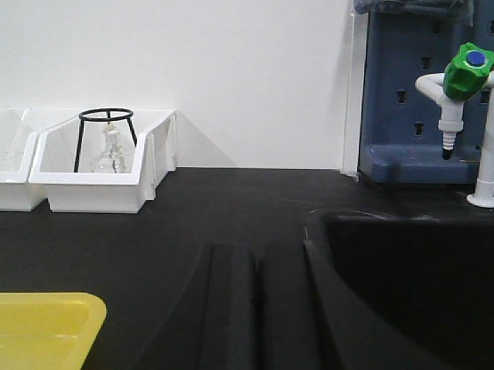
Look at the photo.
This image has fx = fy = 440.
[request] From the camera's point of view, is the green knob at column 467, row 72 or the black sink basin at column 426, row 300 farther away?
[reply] the black sink basin
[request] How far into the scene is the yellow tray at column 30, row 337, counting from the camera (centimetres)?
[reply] 39.1 centimetres
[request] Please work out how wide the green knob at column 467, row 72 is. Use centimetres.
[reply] 3.9 centimetres
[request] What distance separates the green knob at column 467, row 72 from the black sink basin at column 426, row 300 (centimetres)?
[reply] 36.6 centimetres
